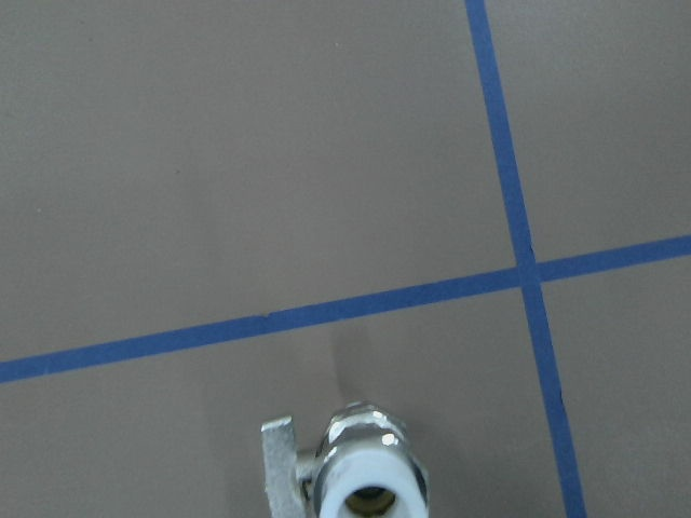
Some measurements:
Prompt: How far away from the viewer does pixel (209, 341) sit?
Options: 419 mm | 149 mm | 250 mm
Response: 250 mm

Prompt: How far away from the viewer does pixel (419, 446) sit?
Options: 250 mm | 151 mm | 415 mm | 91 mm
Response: 250 mm

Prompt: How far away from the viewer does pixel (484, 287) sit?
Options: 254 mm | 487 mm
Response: 254 mm

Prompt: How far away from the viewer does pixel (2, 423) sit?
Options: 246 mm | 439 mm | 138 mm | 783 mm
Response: 246 mm

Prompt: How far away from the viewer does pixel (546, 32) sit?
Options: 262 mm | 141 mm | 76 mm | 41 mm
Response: 262 mm

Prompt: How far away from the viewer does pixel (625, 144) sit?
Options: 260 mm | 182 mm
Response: 260 mm

